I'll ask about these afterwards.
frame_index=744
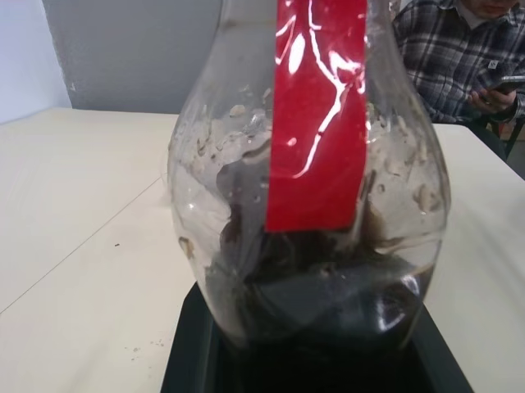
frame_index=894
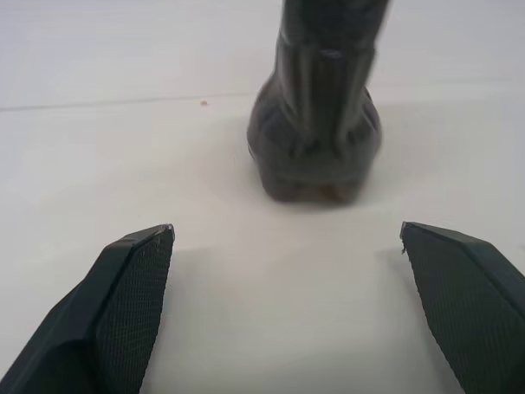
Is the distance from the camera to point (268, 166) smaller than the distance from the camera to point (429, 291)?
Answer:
No
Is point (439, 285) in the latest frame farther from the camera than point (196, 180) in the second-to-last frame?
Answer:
No
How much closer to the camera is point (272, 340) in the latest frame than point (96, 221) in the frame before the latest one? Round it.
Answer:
8in
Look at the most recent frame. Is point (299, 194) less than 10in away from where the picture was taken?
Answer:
Yes
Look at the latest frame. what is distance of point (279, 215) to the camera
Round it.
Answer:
5in
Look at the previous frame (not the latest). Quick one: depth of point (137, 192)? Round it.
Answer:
14in
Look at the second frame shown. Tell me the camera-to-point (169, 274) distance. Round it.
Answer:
4in
